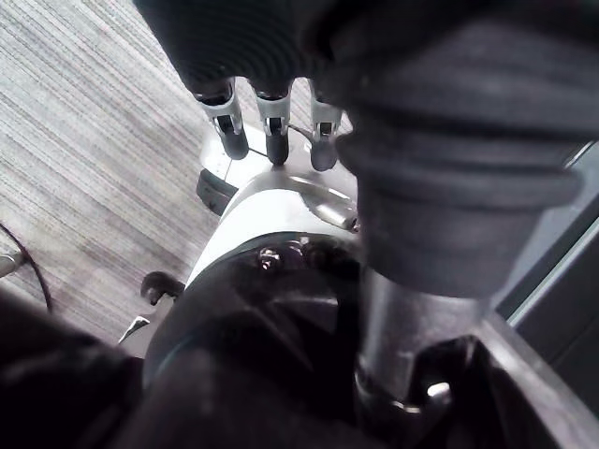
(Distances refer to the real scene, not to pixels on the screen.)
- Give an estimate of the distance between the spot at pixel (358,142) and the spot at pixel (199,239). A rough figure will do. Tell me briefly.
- It's about 601 millimeters.
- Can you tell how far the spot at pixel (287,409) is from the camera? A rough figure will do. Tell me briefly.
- Approximately 71 millimeters.
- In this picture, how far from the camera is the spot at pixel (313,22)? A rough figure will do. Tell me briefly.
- Approximately 61 millimeters.
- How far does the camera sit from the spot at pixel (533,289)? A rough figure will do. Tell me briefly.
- I'd estimate 619 millimeters.
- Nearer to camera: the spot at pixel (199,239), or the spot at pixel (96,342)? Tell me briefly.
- It looks like the spot at pixel (96,342) is nearer.
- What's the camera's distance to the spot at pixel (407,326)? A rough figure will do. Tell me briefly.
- 74 millimeters from the camera.
